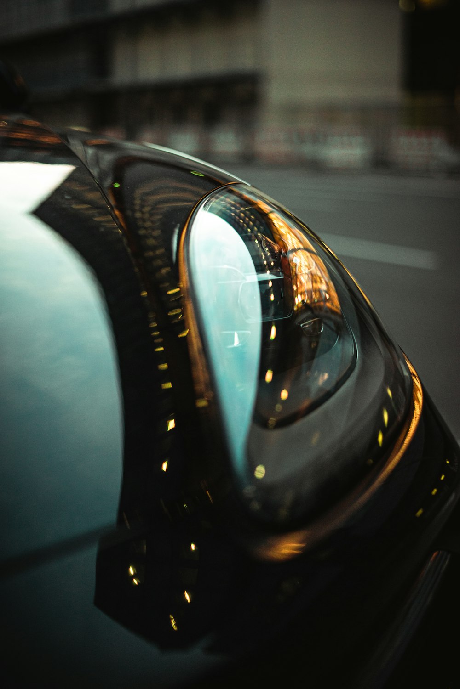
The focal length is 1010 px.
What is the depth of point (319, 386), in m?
0.901
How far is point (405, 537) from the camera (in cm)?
84.4
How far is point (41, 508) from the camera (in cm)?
76.2
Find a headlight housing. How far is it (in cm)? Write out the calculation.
Position in the image: (287, 358)
Opposite edges: (229, 187), (334, 504)
Span in pixels = √((334 - 229)² + (504 - 187)²) = 334 px
True span ≈ 30.0 cm
Distance from the camera = focal length × true span / span in pixels = 1010 × 30.0 / 334 = 90.7 cm
